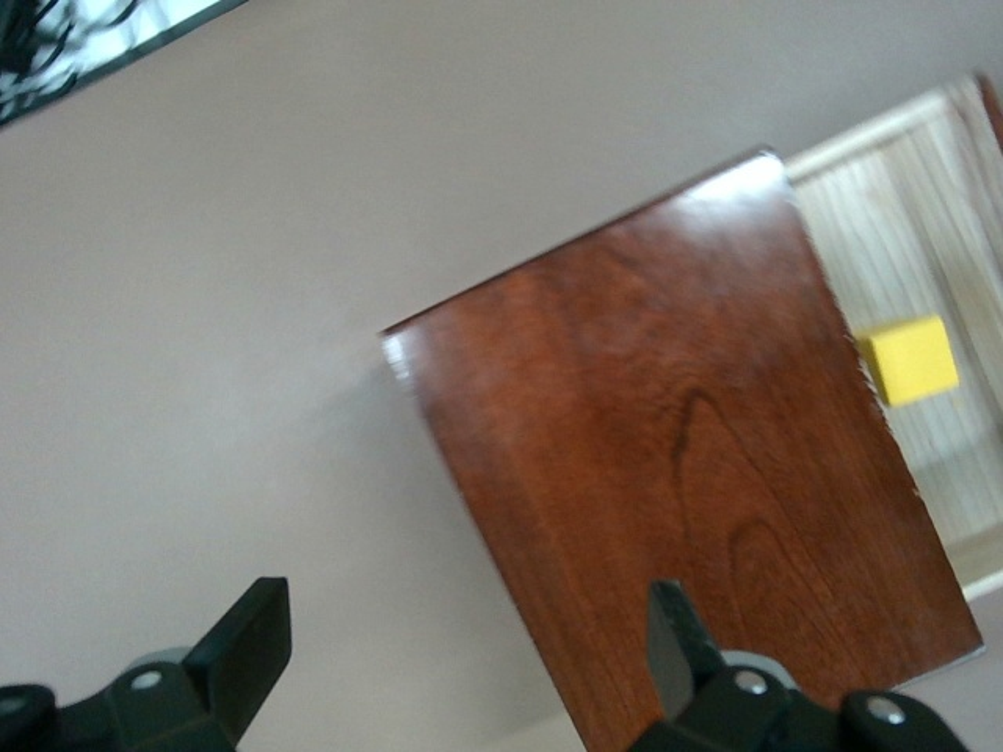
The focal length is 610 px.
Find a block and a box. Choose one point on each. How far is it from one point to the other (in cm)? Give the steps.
Block: at (912, 361), depth ~ 44.3 cm
Box: at (674, 441), depth ~ 37.3 cm
Difference across the image ~ 20.2 cm
Depth difference = 44.3 - 37.3 = 7.0 cm
Distance = sqrt(difference across the image**2 + depth difference**2) = sqrt(20.2**2 + 7.0**2) = 21.4 cm
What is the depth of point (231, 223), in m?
0.583
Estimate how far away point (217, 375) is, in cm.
60.0
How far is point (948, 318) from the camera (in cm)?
56.5
